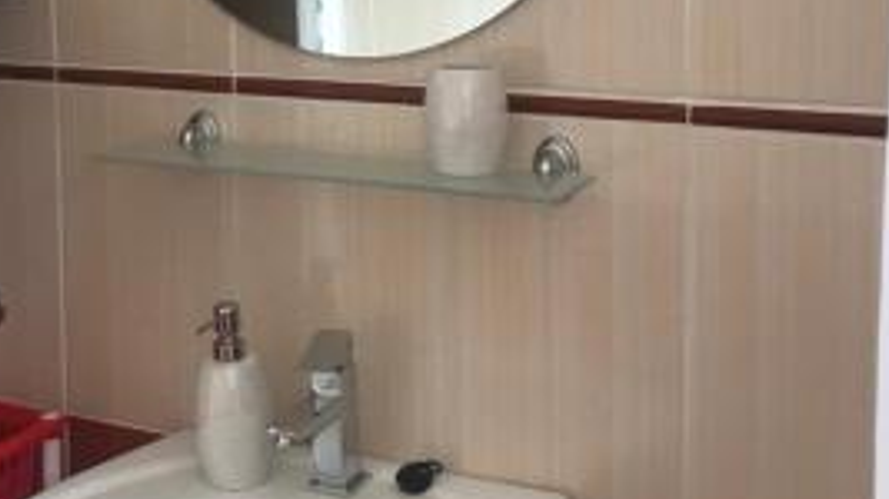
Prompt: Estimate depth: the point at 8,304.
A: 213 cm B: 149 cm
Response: A

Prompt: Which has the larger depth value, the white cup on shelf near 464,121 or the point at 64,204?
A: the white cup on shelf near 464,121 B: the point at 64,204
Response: B

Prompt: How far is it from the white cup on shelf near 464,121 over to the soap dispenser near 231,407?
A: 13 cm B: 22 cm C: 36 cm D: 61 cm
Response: C

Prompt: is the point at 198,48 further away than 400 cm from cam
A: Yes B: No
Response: B

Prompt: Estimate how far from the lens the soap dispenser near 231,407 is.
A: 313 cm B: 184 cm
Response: B

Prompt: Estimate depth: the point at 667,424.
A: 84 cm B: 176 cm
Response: B

